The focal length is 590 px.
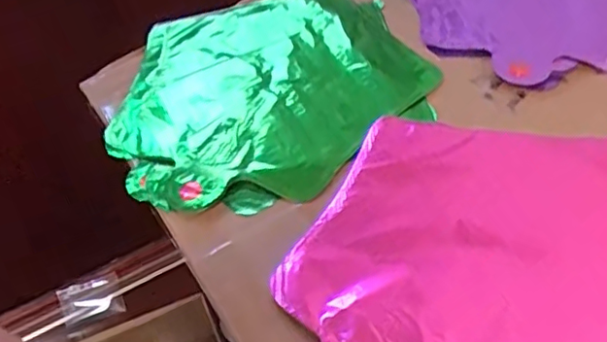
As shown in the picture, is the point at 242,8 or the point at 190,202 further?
the point at 242,8

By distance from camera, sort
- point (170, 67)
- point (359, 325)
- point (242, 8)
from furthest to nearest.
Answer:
point (242, 8), point (170, 67), point (359, 325)

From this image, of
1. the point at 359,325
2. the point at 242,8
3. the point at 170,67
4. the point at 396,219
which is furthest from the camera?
the point at 242,8

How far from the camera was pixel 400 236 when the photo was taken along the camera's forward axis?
0.370 m

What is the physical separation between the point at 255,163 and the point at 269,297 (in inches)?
4.20

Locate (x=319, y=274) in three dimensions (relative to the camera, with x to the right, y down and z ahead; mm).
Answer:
(9, 62, 355)

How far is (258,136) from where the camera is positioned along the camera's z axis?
44.4cm

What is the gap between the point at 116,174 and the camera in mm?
437

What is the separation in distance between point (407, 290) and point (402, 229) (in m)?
0.044

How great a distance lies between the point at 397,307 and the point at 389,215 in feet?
0.220

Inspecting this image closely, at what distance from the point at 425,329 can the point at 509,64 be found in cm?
24.7

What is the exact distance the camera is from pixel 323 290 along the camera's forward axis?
13.59 inches

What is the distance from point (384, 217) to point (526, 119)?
143 millimetres

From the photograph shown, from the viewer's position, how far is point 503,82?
0.465 metres

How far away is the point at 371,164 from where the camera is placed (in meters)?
0.416

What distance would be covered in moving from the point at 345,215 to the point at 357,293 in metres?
0.062

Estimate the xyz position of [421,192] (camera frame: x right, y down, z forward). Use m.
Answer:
(0.077, 0.014, 0.391)

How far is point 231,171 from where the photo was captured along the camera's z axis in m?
0.420

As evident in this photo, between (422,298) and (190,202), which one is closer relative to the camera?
(422,298)

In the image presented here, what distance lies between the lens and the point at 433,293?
34.0cm

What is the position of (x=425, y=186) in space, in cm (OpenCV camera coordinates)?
(8.1, 1.0, 39.5)

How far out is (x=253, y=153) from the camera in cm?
42.8

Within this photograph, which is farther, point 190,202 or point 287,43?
point 287,43
